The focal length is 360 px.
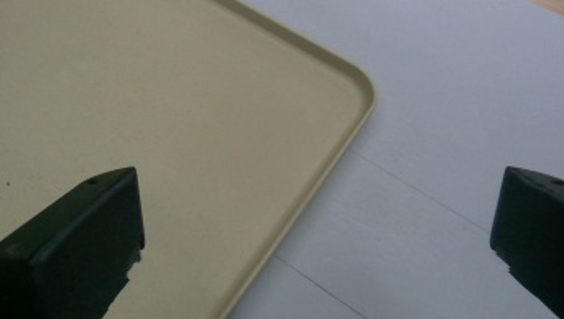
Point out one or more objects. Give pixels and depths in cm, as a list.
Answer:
- tray [101, 84]: 25.0 cm

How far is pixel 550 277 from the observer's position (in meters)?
0.078

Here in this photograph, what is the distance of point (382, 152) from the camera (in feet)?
0.831

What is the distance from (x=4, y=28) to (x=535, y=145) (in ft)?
1.369

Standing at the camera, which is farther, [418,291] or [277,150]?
[277,150]

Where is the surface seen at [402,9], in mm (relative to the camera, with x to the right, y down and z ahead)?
(117, -147, 346)

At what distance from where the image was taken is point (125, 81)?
255 millimetres

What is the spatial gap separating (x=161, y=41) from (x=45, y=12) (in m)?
0.097

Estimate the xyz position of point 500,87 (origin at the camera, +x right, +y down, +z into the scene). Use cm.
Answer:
(19.0, -6.2, 30.8)

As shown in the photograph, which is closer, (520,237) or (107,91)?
(520,237)

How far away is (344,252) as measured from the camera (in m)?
0.211

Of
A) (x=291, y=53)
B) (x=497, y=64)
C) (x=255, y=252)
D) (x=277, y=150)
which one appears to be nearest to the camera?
(x=255, y=252)

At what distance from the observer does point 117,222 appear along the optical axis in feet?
0.260

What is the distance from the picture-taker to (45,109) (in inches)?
9.21

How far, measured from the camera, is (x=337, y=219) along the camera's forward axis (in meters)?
0.221

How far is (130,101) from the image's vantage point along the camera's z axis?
0.247 meters

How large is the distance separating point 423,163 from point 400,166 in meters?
0.019

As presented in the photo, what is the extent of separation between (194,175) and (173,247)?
4.7 centimetres
